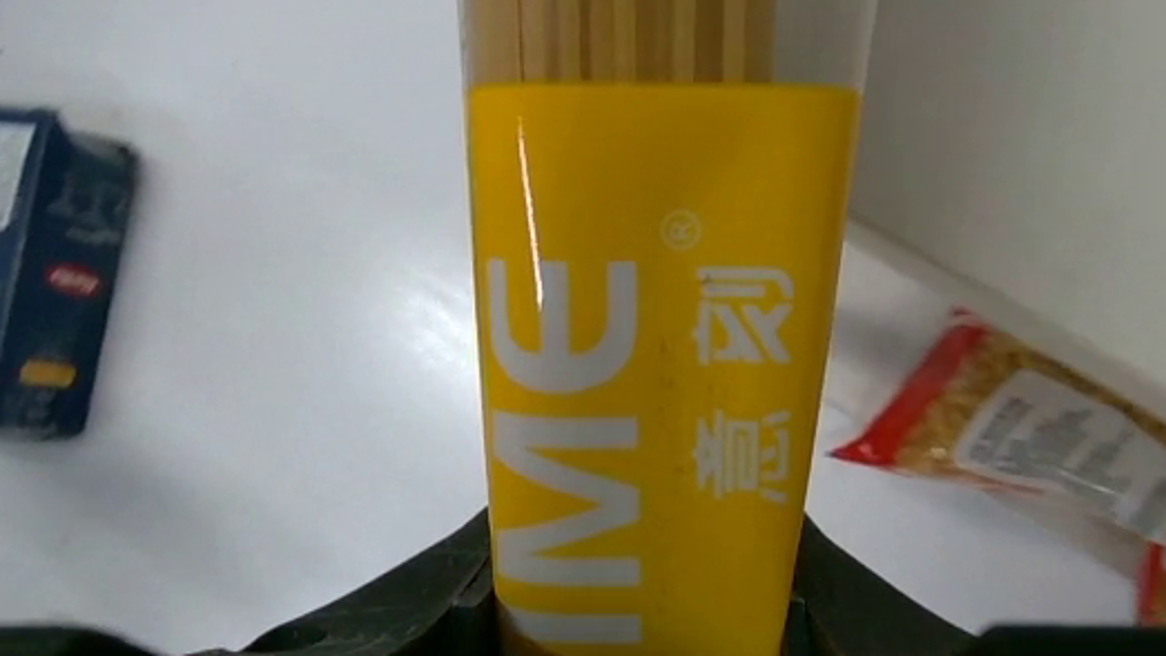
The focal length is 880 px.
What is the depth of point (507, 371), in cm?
8.4
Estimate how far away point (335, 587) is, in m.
0.523
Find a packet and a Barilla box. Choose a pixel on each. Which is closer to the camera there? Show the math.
Packet: at (988, 413), depth ≈ 34.7 cm
Barilla box: at (41, 190), depth ≈ 51.6 cm
Depths: 34.7 < 51.6
Answer: packet
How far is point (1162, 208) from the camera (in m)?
0.147
